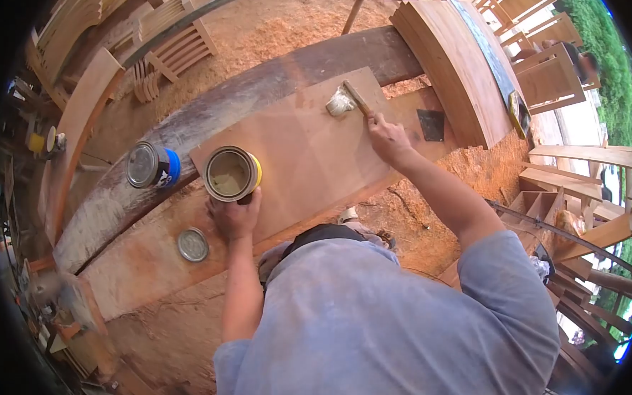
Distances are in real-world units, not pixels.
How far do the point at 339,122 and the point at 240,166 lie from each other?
267mm

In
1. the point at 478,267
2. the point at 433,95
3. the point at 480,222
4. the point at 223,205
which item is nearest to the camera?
the point at 478,267

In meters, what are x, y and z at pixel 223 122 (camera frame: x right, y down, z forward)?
(-0.233, -0.187, 0.493)

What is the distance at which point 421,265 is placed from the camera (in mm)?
1404

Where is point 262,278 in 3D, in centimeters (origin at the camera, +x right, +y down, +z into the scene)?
(-15.1, 22.7, 57.4)

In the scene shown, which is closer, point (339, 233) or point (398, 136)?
point (398, 136)

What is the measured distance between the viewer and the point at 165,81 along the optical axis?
44.36 inches

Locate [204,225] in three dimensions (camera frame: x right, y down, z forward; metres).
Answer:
(-0.285, 0.072, 0.505)

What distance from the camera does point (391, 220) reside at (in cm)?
137.8

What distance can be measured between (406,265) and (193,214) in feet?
4.584

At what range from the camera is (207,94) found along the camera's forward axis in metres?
0.483

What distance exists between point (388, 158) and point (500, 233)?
30.3 centimetres

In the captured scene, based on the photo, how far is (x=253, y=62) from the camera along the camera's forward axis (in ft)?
4.013

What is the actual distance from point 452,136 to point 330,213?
456 mm

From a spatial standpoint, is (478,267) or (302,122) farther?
(302,122)

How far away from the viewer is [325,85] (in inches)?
20.09

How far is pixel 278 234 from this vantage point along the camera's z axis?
21.27 inches

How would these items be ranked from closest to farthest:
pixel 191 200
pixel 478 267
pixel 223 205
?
pixel 478 267 → pixel 223 205 → pixel 191 200

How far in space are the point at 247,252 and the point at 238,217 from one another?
8.0cm

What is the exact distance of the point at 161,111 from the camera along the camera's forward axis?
1170 millimetres

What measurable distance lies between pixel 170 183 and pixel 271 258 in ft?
1.264

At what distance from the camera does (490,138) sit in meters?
0.461

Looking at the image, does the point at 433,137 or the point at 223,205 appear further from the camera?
the point at 433,137
